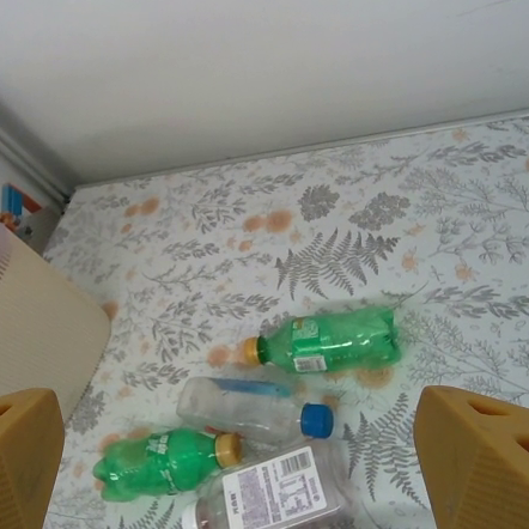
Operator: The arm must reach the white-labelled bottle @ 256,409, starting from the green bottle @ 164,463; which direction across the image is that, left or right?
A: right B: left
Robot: A
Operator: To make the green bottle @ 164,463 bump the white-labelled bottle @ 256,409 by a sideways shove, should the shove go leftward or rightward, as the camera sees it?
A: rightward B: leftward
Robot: A
